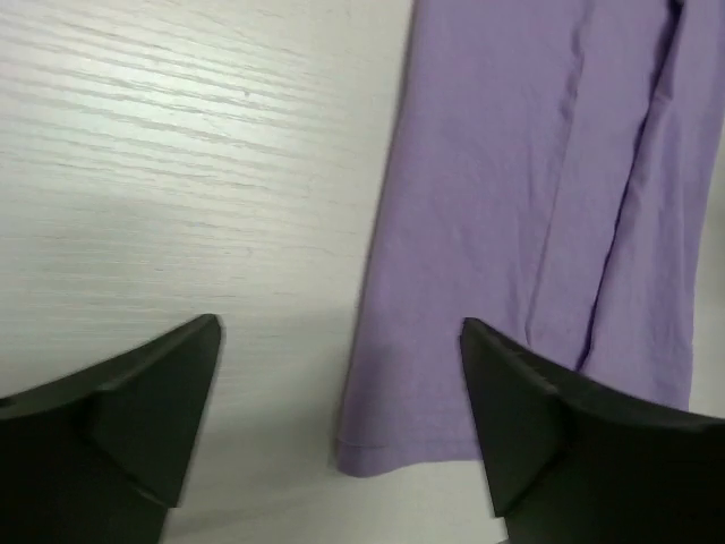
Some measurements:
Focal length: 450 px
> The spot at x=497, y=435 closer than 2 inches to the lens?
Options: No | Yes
No
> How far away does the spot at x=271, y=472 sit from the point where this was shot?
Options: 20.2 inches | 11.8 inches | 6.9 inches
6.9 inches
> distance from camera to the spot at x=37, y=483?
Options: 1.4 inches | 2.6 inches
2.6 inches
